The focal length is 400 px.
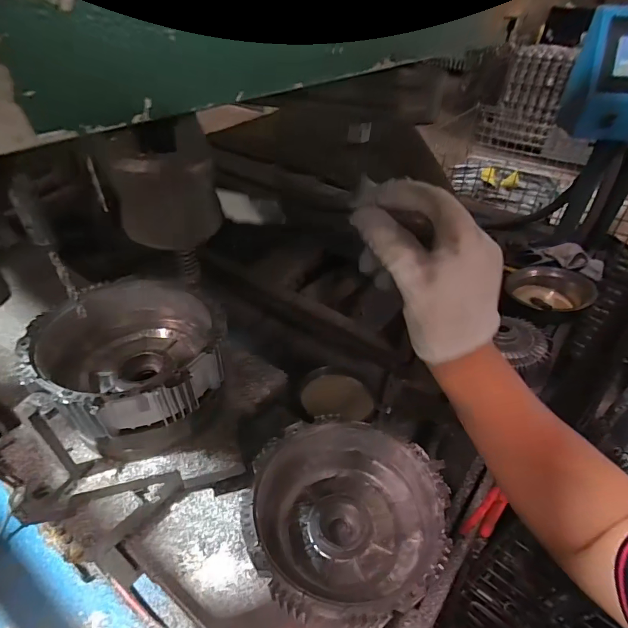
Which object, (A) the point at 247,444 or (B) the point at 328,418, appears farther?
(A) the point at 247,444

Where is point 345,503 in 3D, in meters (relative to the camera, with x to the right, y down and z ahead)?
(0.036, 0.219, 0.431)

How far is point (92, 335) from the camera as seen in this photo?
46.0 centimetres

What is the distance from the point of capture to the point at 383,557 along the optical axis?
383 millimetres

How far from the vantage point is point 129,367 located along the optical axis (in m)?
0.46

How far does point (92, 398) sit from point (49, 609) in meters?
0.37

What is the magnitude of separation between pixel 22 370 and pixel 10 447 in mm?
161

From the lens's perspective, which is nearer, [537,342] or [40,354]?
[40,354]

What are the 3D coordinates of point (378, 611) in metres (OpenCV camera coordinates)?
(0.053, 0.244, 0.296)

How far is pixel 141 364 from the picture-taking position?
47.2 centimetres

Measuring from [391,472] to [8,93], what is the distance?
446 millimetres

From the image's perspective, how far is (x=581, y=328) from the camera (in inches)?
62.43

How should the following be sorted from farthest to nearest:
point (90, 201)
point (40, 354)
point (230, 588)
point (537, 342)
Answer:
point (90, 201) → point (537, 342) → point (40, 354) → point (230, 588)

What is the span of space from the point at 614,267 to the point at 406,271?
1552 mm

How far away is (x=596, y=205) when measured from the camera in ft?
3.19

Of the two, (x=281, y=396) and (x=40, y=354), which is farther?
(x=281, y=396)

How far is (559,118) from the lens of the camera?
0.98m

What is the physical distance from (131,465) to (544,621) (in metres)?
0.85

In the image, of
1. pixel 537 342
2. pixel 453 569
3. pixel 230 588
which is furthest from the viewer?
pixel 537 342

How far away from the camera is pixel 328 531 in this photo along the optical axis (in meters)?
0.42

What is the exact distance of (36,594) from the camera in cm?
50.0

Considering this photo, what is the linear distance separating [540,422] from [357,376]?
21.41 inches

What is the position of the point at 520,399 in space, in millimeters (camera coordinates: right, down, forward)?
(159, 68, 294)
